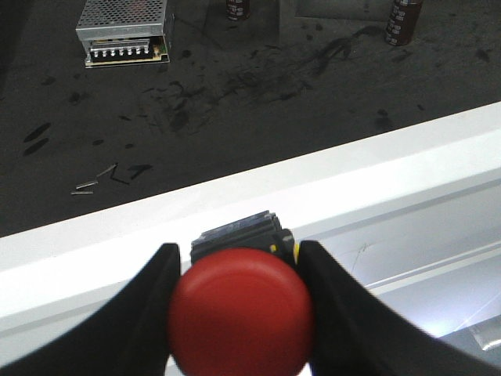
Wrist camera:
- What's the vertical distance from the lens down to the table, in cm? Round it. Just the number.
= 26
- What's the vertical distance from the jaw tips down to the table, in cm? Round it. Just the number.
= 15
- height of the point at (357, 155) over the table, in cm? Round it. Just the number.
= 2
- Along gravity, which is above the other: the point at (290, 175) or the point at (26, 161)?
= point at (290, 175)
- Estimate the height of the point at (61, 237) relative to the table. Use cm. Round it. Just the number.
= 3
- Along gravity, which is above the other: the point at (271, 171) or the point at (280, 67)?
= point at (271, 171)
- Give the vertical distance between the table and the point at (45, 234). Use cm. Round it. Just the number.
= 3
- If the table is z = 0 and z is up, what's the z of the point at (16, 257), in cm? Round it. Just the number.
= 3
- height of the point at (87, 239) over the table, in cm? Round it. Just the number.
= 3
